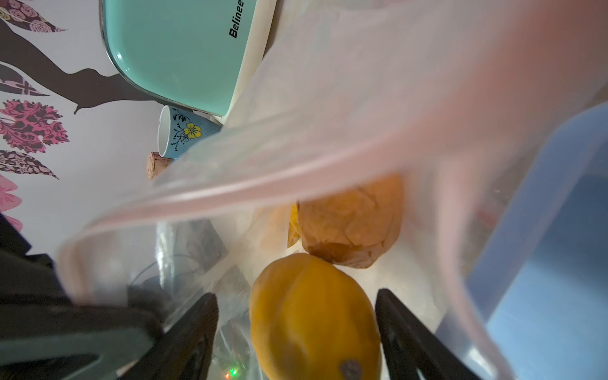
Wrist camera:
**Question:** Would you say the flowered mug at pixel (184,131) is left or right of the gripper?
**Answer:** left

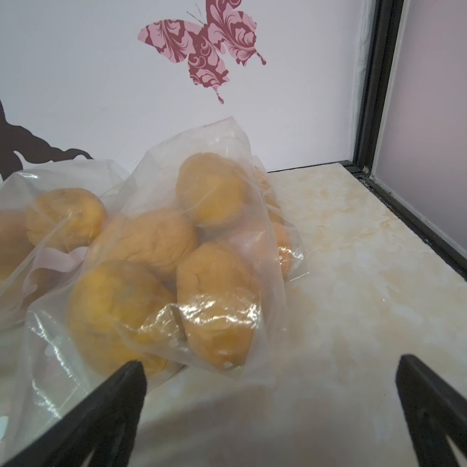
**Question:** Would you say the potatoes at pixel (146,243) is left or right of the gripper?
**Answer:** left

